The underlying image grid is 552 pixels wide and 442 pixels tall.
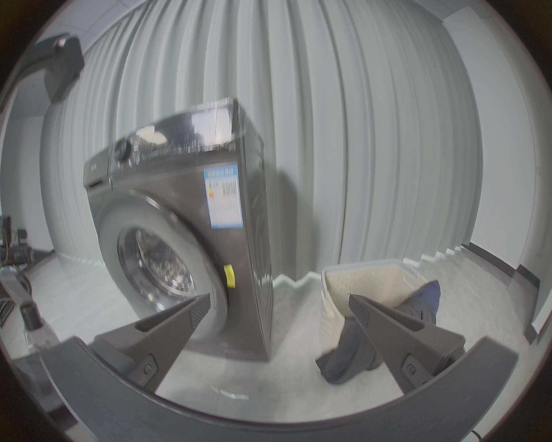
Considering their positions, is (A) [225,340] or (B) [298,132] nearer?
(A) [225,340]

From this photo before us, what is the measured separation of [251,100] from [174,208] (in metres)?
0.686

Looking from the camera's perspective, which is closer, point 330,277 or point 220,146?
point 220,146

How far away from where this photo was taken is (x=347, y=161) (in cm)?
77.4

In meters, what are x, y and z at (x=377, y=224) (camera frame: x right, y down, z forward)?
(0.663, 0.027, 0.875)

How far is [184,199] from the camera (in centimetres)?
27.2

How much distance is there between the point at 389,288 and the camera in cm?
54.1

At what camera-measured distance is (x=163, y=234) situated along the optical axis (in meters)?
0.271

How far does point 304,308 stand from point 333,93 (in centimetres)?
118.1

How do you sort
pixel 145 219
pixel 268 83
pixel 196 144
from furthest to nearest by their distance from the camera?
1. pixel 268 83
2. pixel 145 219
3. pixel 196 144

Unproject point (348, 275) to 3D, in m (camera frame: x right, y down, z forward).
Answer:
(0.288, 0.221, 0.548)

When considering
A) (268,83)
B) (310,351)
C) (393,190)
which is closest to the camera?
(310,351)

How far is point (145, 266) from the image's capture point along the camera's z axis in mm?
426

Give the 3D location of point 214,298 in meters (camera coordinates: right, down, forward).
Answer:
(-0.139, 0.176, 0.300)

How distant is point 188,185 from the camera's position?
0.862 ft

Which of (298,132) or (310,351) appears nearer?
(310,351)

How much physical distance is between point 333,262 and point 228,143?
91.6 cm

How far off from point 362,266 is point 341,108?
30.69 inches

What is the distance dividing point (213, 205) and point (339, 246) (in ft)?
2.654

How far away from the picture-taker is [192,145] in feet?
0.761

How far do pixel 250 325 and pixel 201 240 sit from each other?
0.283 metres

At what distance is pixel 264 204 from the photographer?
1.764 ft

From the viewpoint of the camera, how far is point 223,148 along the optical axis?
23.8 centimetres
